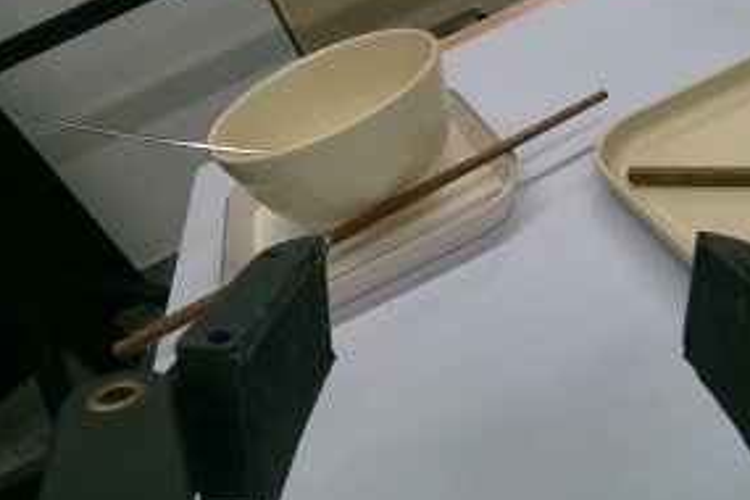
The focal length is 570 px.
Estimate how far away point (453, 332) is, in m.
0.221
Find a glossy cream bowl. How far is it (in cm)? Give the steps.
Pixel: (343, 161)
Endpoints: (243, 184), (443, 72)
Apparent span = √((443 - 243)² + (184 - 72)²) = 229 px
Actual span ≈ 10.2 cm
Distance = focal length · actual span / apparent span = 570 · 10.2 / 229 = 25.4 cm
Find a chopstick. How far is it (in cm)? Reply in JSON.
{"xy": [406, 196], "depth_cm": 25.9}
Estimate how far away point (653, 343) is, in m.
0.185
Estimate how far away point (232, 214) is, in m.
0.327
